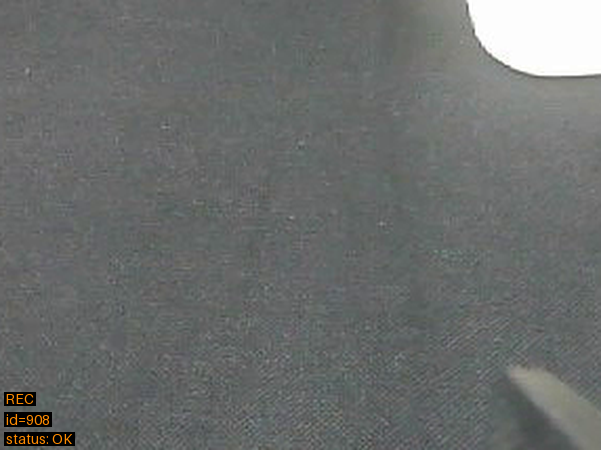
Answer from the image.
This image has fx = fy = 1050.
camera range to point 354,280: 42.4cm
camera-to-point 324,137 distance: 46.9cm
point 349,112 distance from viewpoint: 47.8cm
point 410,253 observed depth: 43.3cm
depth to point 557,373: 40.4cm
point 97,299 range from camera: 41.4cm
